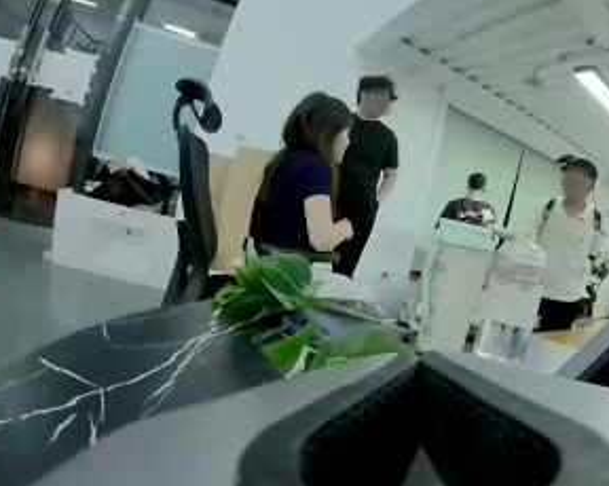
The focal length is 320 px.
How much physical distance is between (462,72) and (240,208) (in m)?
2.900

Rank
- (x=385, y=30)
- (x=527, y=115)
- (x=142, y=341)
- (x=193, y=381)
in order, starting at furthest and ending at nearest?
1. (x=527, y=115)
2. (x=385, y=30)
3. (x=142, y=341)
4. (x=193, y=381)

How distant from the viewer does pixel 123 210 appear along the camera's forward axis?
90.85 inches

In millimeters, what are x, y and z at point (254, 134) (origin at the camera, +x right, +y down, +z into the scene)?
(-482, -974, 2903)

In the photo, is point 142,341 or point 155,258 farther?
point 155,258

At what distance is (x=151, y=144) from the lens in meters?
3.029

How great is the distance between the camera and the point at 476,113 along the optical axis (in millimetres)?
3361

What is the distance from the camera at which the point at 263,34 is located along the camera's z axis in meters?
2.678

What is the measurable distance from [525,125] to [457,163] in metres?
1.348

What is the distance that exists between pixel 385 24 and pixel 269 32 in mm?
1105

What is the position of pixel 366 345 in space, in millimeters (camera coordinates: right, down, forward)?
(63, 112, 340)

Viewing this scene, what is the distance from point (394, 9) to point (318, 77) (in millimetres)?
995

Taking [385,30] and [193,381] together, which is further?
[385,30]

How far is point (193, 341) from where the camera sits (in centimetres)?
40.1

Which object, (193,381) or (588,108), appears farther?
(588,108)

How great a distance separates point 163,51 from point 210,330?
130.48 inches

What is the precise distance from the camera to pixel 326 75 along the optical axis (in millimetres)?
2895

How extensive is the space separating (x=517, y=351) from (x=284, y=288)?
35.5cm

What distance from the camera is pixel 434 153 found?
3332 mm

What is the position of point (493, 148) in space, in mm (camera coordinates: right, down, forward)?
(2564, -1293, 3730)

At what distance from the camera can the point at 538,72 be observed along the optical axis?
6.760 feet

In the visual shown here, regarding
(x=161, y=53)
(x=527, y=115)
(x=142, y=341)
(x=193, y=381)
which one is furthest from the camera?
(x=527, y=115)

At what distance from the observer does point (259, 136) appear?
2.917 m
